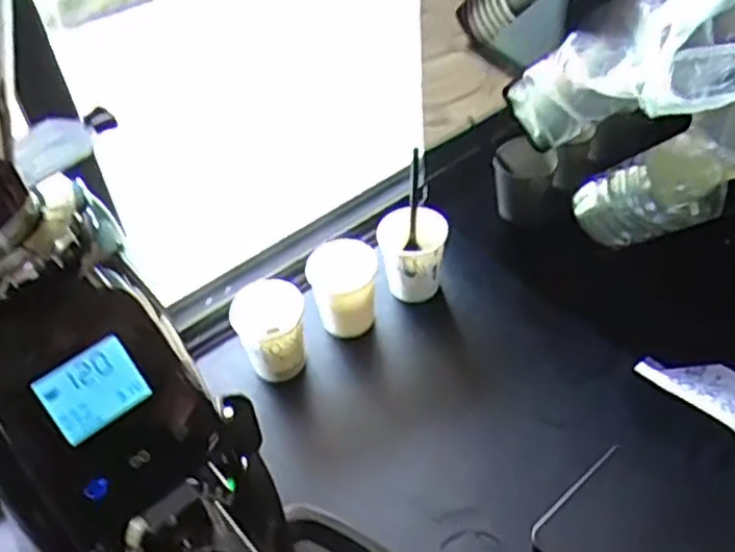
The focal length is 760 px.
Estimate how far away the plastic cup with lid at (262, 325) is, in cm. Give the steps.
Endpoints: (268, 279), (269, 382)
Actual size ≈ 9.9 cm
Apparent size = √((269 - 268)² + (382 - 279)²) = 103 px
Distance from the camera = focal length · actual size / apparent size = 760 · 9.9 / 103 = 73.0 cm
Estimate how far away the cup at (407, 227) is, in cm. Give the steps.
Endpoints: (417, 147), (393, 294)
Actual size ≈ 15.2 cm
Apparent size = √((417 - 393)² + (294 - 147)²) = 149 px
Distance from the camera = focal length · actual size / apparent size = 760 · 15.2 / 149 = 77.5 cm
